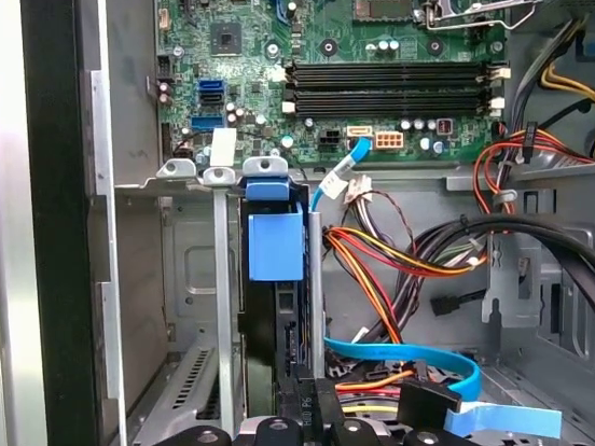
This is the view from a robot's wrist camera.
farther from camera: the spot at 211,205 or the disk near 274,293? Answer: Farther: the spot at 211,205
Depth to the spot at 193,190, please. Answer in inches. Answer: Somewhere near 8.3 in.
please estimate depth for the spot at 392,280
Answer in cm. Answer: About 31.8 cm.
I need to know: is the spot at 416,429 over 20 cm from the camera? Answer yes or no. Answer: no
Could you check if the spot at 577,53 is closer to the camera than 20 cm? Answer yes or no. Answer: no
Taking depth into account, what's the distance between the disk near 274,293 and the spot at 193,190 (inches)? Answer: About 2.9 in.
